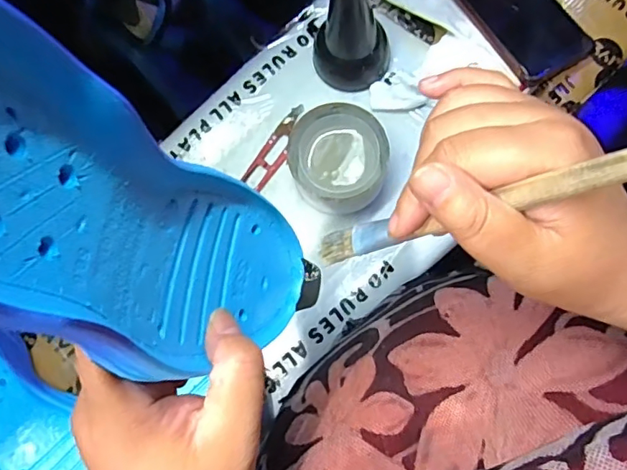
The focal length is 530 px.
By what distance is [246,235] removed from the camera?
262mm

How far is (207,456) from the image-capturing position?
0.22m

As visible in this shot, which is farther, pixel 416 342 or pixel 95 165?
pixel 416 342

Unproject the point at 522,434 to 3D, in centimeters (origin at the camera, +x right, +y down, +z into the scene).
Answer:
(9.7, 9.2, 24.8)

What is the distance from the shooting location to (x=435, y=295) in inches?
13.28

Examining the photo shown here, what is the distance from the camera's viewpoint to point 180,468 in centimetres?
21.6

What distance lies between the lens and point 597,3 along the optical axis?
0.48 meters

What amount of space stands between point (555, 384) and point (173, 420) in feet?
0.58

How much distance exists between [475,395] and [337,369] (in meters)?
0.09

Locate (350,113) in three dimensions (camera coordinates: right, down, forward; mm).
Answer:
(31, -101, 431)

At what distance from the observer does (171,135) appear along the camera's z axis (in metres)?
0.48

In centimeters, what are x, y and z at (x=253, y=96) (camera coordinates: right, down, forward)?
(-5.5, -12.8, 48.3)

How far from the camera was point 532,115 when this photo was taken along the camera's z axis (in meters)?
0.21

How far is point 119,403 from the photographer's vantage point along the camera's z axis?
0.678 feet

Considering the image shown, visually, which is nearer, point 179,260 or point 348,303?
point 179,260

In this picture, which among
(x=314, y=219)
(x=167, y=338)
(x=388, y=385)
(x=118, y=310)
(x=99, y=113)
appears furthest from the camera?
(x=314, y=219)

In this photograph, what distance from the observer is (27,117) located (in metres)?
0.14

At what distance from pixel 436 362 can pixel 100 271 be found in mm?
187

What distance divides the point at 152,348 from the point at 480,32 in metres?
0.40

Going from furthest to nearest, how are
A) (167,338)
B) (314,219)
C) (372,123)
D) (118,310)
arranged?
(314,219), (372,123), (167,338), (118,310)

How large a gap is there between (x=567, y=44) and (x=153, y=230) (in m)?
0.42

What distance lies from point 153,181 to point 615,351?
9.41 inches

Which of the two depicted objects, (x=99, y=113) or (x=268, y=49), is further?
(x=268, y=49)
